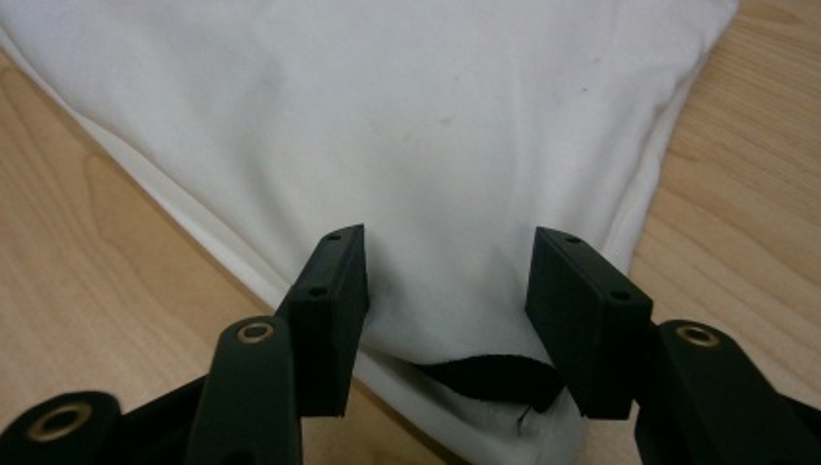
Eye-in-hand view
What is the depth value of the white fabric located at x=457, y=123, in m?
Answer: Around 0.132 m.
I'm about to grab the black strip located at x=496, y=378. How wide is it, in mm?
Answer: Around 10 mm, I'd say.
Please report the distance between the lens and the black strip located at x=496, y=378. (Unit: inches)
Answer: Looks like 3.4 in.
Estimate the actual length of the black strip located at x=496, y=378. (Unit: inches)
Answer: It measures roughly 1.0 in.
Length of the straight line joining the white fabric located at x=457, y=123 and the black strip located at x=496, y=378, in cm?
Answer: Estimated: 7.9 cm.
